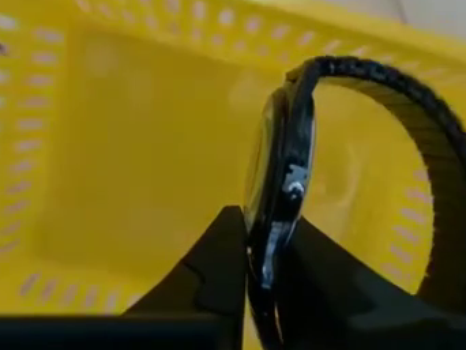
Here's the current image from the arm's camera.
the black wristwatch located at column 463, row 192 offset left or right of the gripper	4.0 cm to the right
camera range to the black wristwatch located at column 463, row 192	9.1 cm
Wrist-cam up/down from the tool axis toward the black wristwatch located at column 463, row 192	up
